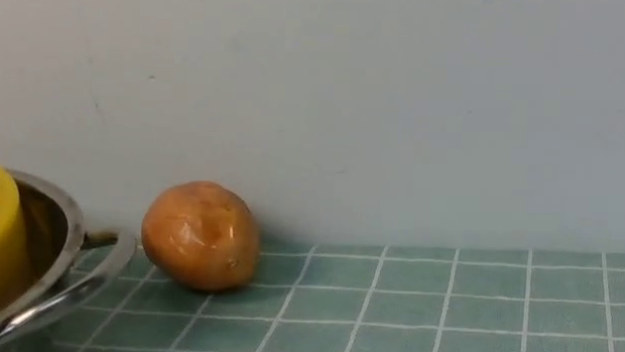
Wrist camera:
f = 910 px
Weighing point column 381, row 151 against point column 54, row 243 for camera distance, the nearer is point column 54, row 243.
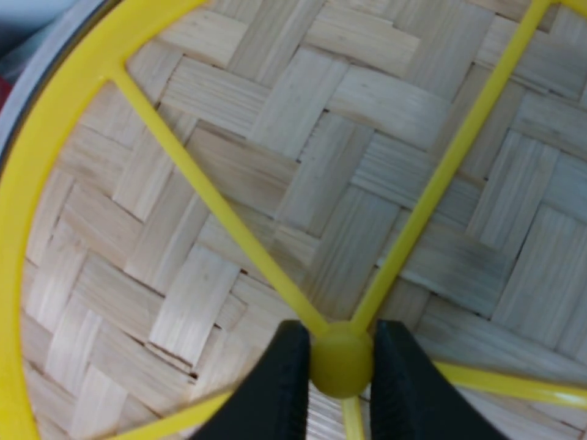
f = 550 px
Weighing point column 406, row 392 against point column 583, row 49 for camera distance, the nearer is point column 406, row 392.
